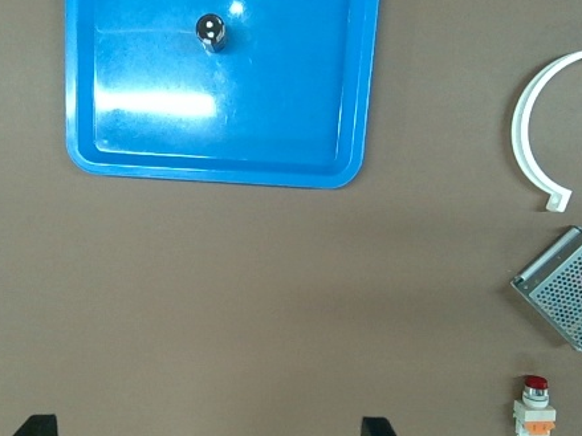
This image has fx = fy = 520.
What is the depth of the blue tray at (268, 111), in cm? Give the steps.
Real size ≈ 33.0 cm
Opposite edges: (66, 44), (371, 61)
Apparent size = √((371 − 66)² + (61 − 44)²) = 305 px
Depth = focal length × real size / apparent size = 520 × 33.0 / 305 = 56.3 cm
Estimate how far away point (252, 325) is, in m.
0.64
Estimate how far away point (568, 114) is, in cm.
57.6
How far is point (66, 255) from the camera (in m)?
0.63
